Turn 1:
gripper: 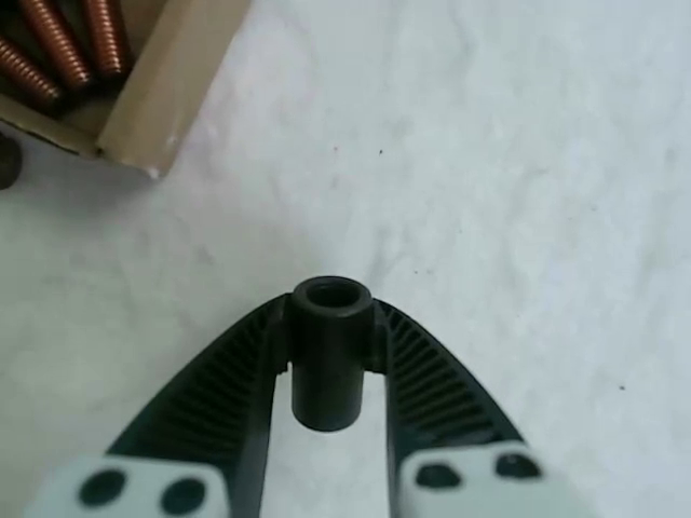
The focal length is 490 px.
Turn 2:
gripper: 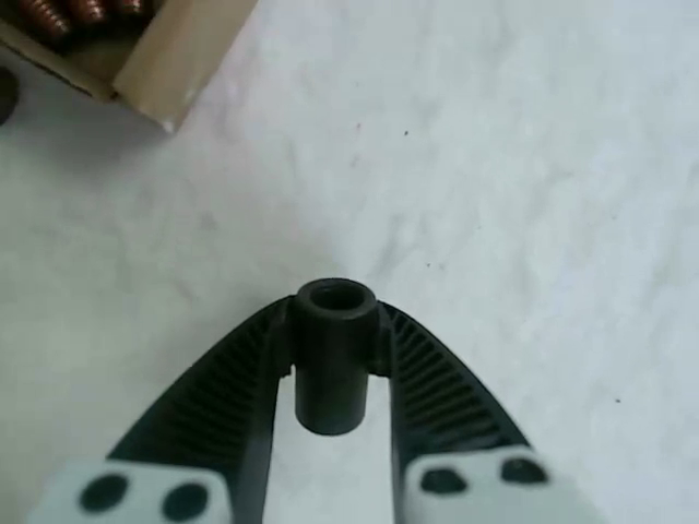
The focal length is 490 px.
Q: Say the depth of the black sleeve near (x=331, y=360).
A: roughly 0.122 m
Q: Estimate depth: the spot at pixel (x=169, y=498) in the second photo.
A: roughly 0.074 m
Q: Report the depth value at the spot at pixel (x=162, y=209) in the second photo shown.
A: roughly 0.149 m
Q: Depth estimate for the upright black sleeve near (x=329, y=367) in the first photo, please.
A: roughly 0.123 m
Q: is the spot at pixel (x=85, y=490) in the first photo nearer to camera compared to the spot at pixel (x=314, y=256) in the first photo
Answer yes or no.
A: yes
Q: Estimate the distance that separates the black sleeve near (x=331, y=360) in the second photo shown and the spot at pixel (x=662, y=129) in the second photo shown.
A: roughly 0.139 m
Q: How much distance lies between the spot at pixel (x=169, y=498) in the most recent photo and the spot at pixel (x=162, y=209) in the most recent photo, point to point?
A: roughly 0.096 m
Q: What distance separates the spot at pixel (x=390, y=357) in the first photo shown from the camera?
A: roughly 0.110 m
